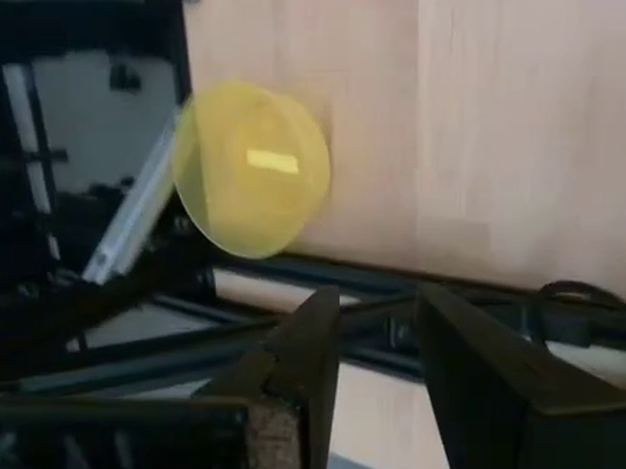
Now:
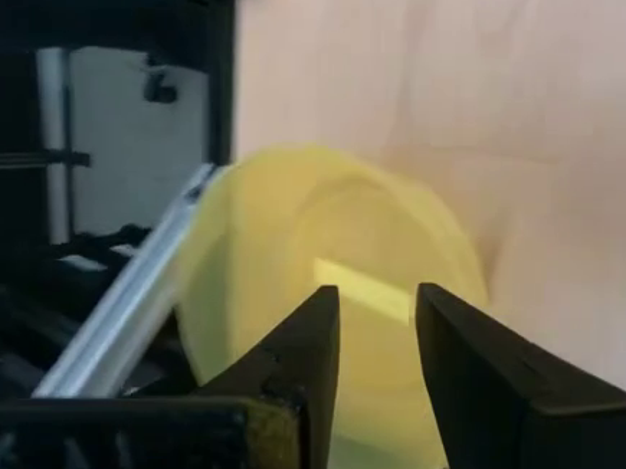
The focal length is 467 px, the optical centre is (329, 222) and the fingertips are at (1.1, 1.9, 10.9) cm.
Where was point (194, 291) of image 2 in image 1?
[183, 182]
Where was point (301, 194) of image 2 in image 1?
[234, 113]
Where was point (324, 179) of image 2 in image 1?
[243, 102]
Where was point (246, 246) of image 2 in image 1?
[209, 149]
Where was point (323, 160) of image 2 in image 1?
[241, 92]
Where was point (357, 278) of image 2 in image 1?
[267, 155]
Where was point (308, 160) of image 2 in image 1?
[234, 93]
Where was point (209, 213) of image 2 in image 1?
[185, 133]
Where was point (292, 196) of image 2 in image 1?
[229, 115]
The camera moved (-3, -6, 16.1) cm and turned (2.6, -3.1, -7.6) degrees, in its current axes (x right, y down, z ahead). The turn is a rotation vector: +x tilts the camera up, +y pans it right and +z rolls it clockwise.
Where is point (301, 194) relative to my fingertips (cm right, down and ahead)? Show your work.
In image 1: (234, 113)
Lens distortion: small
Corrected for the turn = (234, 113) rotated by (-2.6, 3.1, 7.6) degrees = (274, 126)
Parallax in y = 126 - 194 = -68 px
Pixels from centre = 126 - 222 = -96 px
Depth = (focal length * move down - pixels from centre * move ahead) / parallax = (467 * (-6) - (-96) * 16.1) / (-68) = (-2802 - (-1545.6)) / (-68) = -1256.4 / (-68) = 18.5 cm
Right of the camera = (x - centre x) * depth / focal length = (301 - 329) * 18.5 / 467 = -1.1 cm
Down from the camera = (y - centre y) * depth / focal length = (194 - 222) * 18.5 / 467 = -1.1 cm
Offset = (right, down, depth) - fingertips = (-1.1, -1.1, 18.5) - (1.1, 1.9, 10.9) = (-2.2, -3.0, 7.6) cm
Is that point where the fingertips would close? no
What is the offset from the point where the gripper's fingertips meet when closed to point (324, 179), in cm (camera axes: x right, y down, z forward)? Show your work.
In image 1: (243, 102)
Lens distortion: small
Corrected for the turn = (243, 102) rotated by (-2.6, 3.1, 7.6) degrees = (284, 117)
Parallax in y = 117 - 179 = -62 px
Pixels from centre = 117 - 222 = -105 px
Depth = (focal length * move down - pixels from centre * move ahead) / parallax = (467 * (-6) - (-105) * 16.1) / (-62) = (-2802 - (-1690.5)) / (-62) = -1111.5 / (-62) = 17.9 cm
Right of the camera = (x - centre x) * depth / focal length = (324 - 329) * 17.9 / 467 = -0.2 cm
Down from the camera = (y - centre y) * depth / focal length = (179 - 222) * 17.9 / 467 = -1.6 cm
Offset = (right, down, depth) - fingertips = (-0.2, -1.6, 17.9) - (1.1, 1.9, 10.9) = (-1.3, -3.5, 7.0) cm
Is that point where the fingertips would close? no
